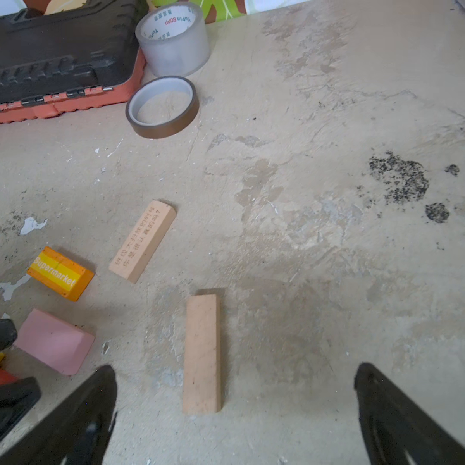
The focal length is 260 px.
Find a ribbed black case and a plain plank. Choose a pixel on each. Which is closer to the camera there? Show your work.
Ribbed black case: pixel (40, 56), depth: about 34.2 cm
Plain plank: pixel (202, 353), depth: about 19.2 cm
Depths: 19.2 < 34.2
Closer: plain plank
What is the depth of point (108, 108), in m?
0.364
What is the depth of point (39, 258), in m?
0.253
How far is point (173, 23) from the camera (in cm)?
38.5
